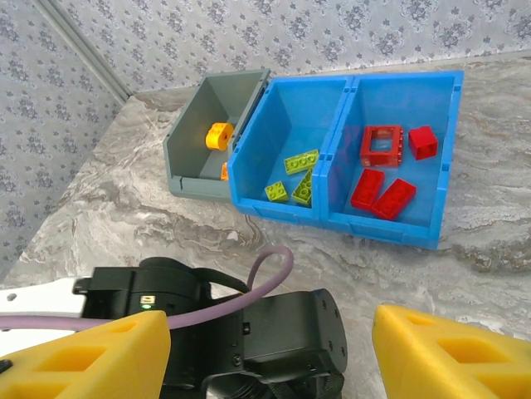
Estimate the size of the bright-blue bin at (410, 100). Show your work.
Physical size ≈ 24.8 cm
Edge pixels: (371, 238), (399, 74)
Apparent size = √((399 − 371)² + (238 − 74)²) = 166 px
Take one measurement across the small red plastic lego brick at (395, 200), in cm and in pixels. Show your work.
Physical size ≈ 3.5 cm
Edge pixels: (385, 191), (403, 208)
Apparent size = √((403 − 385)² + (208 − 191)²) = 25 px
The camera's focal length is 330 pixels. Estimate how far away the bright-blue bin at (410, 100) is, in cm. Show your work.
Distance = focal length × physical size ÷ apparent size = 330 × 24.8 ÷ 166 = 49.3 cm
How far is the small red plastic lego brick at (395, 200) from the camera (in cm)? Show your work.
Distance = focal length × physical size ÷ apparent size = 330 × 3.5 ÷ 25 = 46.2 cm
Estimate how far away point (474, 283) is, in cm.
39.9
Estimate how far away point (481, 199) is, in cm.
45.3
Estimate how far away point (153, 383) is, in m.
0.08
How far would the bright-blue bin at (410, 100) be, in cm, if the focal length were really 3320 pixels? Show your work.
Distance = focal length × physical size ÷ apparent size = 3320 × 24.8 ÷ 166 = 496.0 cm
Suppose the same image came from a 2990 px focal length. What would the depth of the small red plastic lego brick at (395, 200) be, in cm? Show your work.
Distance = focal length × physical size ÷ apparent size = 2990 × 3.5 ÷ 25 = 418.6 cm
